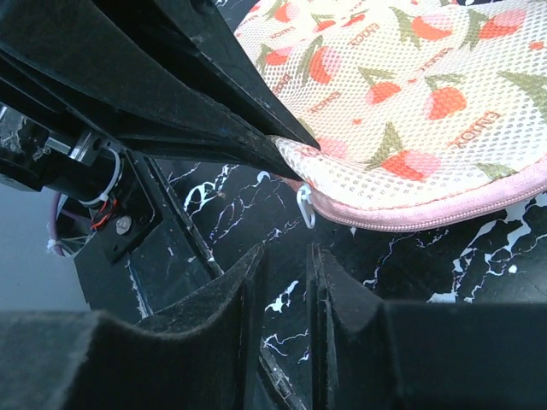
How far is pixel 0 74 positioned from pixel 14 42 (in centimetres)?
2.5

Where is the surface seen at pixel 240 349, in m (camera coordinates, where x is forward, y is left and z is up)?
(0.107, 0.009, -0.042)

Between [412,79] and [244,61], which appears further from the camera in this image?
[412,79]

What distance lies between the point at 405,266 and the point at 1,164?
0.317 m

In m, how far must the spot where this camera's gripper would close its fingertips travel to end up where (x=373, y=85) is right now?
0.106

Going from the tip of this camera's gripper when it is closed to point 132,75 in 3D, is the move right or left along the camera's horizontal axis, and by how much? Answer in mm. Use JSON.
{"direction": "left", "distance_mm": 45}

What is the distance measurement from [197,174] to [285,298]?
157 mm

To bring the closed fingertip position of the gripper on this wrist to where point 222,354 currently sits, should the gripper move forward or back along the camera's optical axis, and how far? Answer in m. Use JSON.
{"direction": "back", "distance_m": 0.067}

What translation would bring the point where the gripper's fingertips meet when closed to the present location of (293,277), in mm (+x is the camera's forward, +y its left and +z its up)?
(111, -9, -32)

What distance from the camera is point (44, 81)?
0.106m

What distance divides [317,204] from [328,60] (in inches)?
4.59

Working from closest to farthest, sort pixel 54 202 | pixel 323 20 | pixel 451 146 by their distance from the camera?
1. pixel 451 146
2. pixel 323 20
3. pixel 54 202

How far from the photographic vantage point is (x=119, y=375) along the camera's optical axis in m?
0.043

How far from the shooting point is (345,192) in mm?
130

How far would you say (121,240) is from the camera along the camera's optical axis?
0.372 m

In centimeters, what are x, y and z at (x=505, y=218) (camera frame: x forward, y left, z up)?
(20.0, -13.3, -0.8)

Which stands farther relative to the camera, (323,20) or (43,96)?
(323,20)

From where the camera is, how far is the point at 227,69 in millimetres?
129

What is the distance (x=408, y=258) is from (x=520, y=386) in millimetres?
205

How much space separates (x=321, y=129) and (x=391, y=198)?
76 mm

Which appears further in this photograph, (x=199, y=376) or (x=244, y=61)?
(x=244, y=61)

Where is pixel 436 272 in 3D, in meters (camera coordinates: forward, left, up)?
(0.210, -0.096, -0.040)

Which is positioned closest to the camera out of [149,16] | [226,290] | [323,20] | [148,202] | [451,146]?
[226,290]

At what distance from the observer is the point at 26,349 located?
0.032 m

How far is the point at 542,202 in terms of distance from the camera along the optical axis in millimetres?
193

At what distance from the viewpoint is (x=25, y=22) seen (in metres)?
0.084

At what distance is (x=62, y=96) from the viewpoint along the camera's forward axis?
113mm
